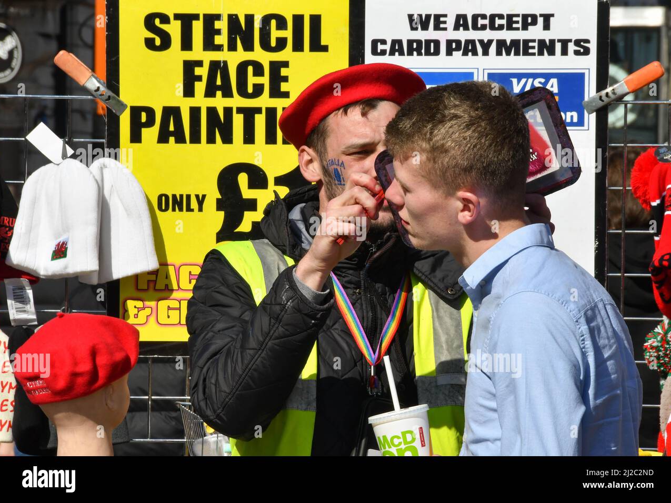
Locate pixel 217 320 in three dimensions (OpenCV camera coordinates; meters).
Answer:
(-0.35, 0.20, 2.26)

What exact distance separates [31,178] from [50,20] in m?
2.85

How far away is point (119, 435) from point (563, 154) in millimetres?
1942

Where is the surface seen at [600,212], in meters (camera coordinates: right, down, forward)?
(1.11, -0.16, 3.22)

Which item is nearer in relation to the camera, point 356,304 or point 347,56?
point 356,304

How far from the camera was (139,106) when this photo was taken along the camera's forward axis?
321cm

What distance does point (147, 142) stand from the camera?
10.6 feet

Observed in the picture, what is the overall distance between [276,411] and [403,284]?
1.83 feet

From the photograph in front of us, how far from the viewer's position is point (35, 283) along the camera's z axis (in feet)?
11.2

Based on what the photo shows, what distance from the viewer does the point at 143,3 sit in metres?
3.19

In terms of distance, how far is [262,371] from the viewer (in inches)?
78.8

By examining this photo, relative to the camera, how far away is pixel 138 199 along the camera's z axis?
10.4 feet

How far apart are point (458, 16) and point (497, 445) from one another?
7.12ft

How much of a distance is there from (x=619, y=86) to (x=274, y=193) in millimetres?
1464

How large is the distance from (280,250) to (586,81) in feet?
5.26

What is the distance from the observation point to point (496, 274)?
5.31 feet

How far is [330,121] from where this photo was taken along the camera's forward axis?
2490 mm

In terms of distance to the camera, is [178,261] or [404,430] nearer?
[404,430]

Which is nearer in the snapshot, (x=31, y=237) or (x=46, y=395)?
(x=46, y=395)

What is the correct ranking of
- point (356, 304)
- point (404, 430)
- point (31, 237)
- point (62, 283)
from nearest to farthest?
point (404, 430) < point (356, 304) < point (31, 237) < point (62, 283)

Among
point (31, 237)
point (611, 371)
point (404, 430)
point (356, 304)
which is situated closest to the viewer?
point (611, 371)

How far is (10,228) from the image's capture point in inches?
129

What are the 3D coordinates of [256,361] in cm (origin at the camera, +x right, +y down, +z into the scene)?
(-21, 29, 201)
